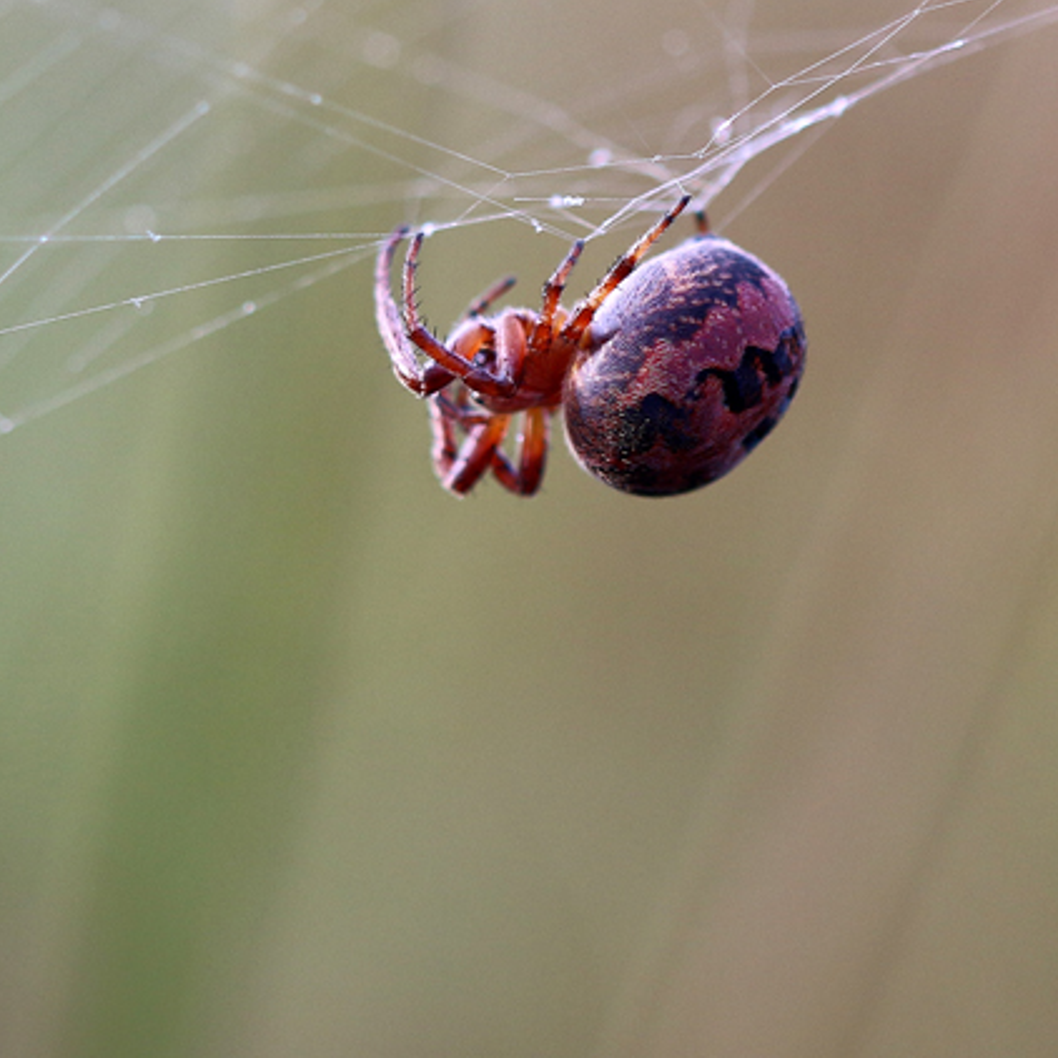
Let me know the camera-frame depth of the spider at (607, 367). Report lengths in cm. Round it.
4 centimeters.
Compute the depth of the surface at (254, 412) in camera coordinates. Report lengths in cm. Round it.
4 centimeters.
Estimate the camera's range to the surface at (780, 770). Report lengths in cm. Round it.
5 centimeters.
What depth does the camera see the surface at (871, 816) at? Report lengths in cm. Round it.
5 centimeters.
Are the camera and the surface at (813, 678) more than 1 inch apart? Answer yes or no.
Yes.
